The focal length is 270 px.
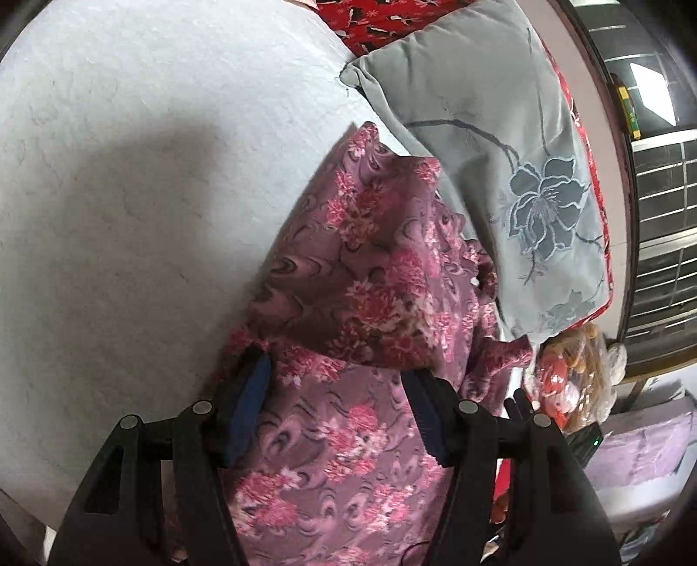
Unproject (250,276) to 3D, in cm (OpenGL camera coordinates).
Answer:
(-4.4, 0.5, -13.1)

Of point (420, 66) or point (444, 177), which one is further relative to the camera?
point (444, 177)

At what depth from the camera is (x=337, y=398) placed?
13.7 cm

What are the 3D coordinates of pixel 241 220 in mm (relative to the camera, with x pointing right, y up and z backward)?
(-51, 34, -132)

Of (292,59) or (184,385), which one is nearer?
(184,385)

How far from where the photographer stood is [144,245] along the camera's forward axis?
0.310 feet

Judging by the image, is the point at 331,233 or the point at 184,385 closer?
the point at 184,385

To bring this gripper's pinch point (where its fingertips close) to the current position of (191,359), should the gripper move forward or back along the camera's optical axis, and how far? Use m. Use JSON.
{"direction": "back", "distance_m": 0.029}

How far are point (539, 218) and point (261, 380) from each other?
1.255 feet

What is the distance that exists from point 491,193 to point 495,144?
0.064 meters

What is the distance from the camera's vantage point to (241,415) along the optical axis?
76 millimetres

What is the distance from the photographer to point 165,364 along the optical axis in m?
0.094

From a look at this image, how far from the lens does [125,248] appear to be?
3.43 inches

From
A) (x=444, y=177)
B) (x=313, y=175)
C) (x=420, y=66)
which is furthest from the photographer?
(x=444, y=177)

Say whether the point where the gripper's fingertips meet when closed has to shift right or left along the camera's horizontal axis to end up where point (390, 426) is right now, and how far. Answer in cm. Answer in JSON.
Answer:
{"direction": "right", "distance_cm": 3.6}

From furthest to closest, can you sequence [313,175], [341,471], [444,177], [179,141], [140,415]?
[444,177], [313,175], [341,471], [179,141], [140,415]

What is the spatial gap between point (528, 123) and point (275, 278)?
32.6cm

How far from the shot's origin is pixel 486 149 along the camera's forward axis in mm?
240

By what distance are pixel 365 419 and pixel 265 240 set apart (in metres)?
0.120

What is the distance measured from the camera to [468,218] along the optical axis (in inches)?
12.78

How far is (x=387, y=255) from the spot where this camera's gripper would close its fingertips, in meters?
0.055

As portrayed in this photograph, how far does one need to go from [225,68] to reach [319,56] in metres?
0.130

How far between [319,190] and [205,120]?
8.3 cm

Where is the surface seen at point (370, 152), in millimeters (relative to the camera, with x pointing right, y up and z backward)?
(25, 103, -188)

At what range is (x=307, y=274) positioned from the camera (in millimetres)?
132

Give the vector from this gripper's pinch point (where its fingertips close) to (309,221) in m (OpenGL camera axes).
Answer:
(-0.015, 0.069, -0.011)

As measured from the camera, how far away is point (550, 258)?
31.5cm
